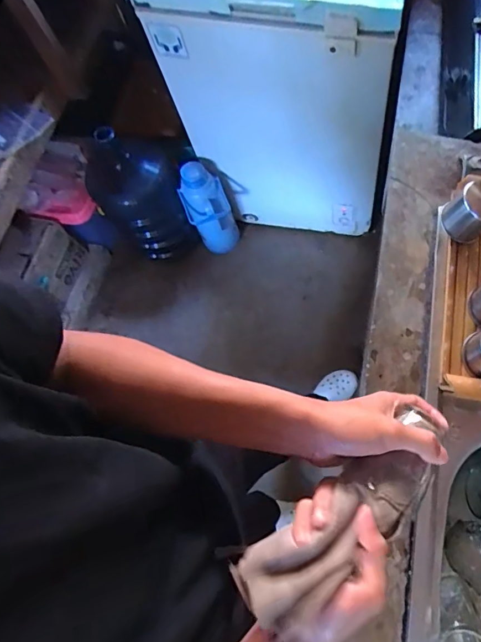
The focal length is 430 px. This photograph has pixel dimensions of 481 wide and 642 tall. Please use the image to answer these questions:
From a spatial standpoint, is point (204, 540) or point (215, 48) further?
point (215, 48)

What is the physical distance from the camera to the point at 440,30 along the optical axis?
0.910m

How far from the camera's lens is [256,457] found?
0.860 meters

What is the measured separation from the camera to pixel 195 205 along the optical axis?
58.67 inches

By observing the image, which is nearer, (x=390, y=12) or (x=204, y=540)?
(x=204, y=540)

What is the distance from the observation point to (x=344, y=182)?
137.4 centimetres

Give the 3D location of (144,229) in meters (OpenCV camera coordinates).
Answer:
(-0.278, -0.296, 1.564)

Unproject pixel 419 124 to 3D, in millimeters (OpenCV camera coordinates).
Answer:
(382, -408, 851)

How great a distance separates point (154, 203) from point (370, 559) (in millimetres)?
1334

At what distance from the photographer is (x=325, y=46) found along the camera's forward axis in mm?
963

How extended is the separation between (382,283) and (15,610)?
20.93 inches

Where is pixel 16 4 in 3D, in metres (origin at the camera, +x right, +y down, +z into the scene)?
(-0.493, -0.748, 1.222)

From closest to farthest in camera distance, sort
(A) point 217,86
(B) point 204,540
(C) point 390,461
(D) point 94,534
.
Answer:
(D) point 94,534 < (C) point 390,461 < (B) point 204,540 < (A) point 217,86

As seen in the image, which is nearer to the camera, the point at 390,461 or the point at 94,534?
the point at 94,534

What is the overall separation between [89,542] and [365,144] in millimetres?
1218

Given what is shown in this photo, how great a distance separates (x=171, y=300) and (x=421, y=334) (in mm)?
1255

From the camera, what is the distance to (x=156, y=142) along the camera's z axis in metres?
1.560

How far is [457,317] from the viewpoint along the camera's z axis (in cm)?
57.1

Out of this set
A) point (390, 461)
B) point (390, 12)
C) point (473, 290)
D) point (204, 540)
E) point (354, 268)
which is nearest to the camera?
point (390, 461)

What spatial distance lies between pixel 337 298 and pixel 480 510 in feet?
3.618

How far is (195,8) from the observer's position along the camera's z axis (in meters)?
0.999

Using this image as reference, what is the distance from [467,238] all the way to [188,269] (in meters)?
1.240

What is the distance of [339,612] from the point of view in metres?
0.301
